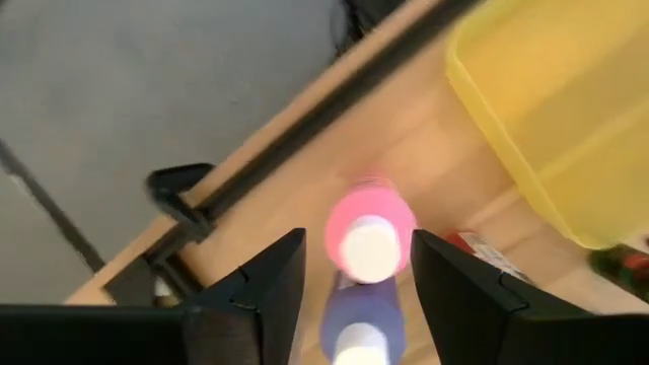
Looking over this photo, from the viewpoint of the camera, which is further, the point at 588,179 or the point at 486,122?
the point at 588,179

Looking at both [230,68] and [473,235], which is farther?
[230,68]

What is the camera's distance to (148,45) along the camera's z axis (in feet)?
3.819

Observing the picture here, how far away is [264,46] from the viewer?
44.04 inches

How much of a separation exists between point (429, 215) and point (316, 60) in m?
0.930

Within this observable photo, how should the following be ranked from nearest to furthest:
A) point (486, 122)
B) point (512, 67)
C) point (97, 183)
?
point (486, 122) < point (512, 67) < point (97, 183)

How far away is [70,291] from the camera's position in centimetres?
133.8

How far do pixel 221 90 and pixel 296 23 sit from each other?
0.346m

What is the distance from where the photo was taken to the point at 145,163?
1.225m

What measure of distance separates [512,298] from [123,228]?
147.4 centimetres

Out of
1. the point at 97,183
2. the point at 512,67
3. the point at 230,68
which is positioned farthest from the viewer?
the point at 97,183

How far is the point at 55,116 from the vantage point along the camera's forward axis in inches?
48.93

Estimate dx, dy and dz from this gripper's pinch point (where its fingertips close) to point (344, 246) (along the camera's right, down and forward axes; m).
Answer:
(-0.002, 0.009, 0.042)

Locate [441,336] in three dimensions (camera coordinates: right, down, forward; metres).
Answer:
(0.029, 0.039, 0.084)

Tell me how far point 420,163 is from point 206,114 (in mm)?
1045

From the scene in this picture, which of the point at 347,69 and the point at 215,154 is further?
the point at 215,154

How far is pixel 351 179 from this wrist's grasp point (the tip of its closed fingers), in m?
0.199

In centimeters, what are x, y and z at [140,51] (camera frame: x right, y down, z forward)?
(-67.4, -48.5, 117.1)

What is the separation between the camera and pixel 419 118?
0.291 meters

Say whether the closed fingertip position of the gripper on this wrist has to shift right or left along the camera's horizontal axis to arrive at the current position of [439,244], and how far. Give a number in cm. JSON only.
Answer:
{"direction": "right", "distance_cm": 2.1}

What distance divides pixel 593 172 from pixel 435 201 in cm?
13.5

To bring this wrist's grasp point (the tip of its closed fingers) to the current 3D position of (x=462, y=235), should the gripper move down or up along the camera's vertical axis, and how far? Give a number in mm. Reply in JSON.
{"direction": "down", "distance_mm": 24}

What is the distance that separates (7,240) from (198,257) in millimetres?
1566

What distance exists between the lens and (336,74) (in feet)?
0.941

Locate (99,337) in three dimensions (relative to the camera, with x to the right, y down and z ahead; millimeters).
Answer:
(-25, 17, 36)

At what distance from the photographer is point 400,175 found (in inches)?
11.83

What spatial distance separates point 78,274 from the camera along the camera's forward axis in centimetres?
132.2
